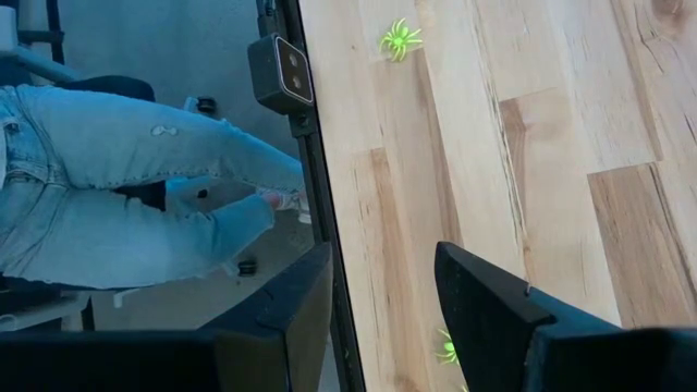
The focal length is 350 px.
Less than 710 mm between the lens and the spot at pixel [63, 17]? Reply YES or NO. NO
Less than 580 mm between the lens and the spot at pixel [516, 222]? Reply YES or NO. YES
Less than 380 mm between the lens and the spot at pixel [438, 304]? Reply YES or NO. YES
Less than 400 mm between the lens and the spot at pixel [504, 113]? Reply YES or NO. YES
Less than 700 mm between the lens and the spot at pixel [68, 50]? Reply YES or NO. NO
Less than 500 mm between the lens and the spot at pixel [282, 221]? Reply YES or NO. NO
